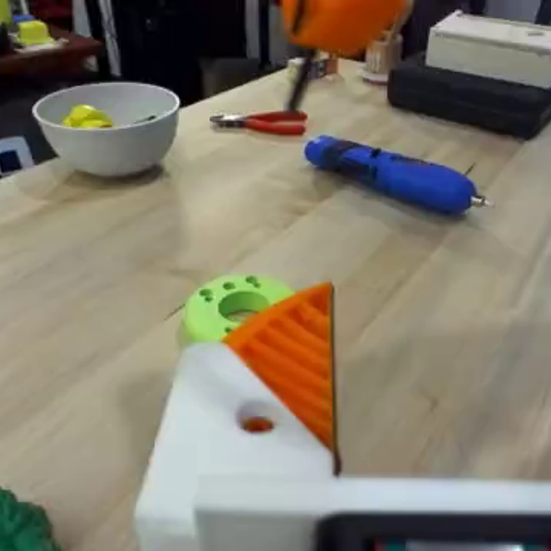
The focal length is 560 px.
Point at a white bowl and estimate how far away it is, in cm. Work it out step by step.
Pixel: (106, 130)
Edges: (42, 129), (176, 129)
Apparent size = 176 - 42 = 134 px
Physical size ≈ 13.2 cm
Depth = focal length × physical size / apparent size = 560 × 13.2 / 134 = 55.2 cm
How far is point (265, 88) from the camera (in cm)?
91.5
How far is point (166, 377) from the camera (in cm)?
38.7
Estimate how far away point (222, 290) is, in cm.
43.4
